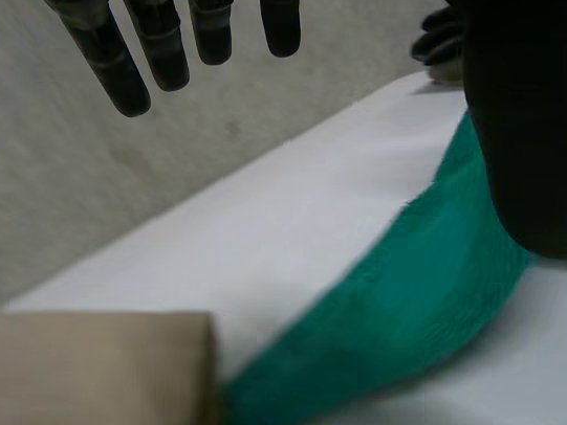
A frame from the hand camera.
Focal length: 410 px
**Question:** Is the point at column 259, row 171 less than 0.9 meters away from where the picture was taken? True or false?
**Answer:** True

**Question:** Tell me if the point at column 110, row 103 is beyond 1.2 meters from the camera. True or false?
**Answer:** False

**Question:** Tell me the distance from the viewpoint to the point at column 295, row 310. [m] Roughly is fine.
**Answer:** 0.27 meters

